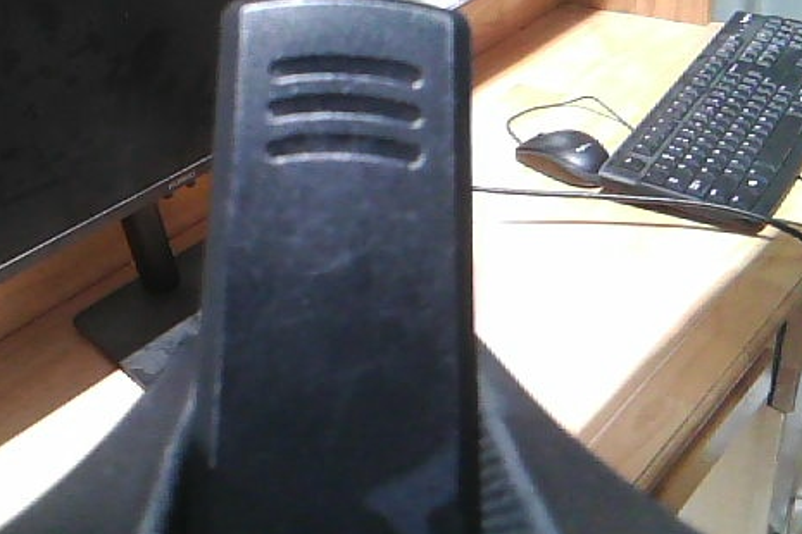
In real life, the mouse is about 8.4 cm long.
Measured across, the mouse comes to 5.5 cm.
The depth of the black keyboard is 87.4 cm.
